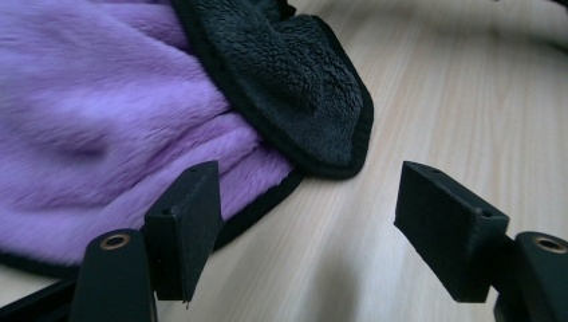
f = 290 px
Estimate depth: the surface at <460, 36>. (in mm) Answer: 238
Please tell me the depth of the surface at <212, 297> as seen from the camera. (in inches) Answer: 4.4
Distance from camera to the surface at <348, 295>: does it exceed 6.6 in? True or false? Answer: false
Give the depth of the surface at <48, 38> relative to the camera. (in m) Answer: 0.129
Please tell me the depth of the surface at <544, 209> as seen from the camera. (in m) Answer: 0.148
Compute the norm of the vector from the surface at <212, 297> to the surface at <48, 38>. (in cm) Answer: 13.4
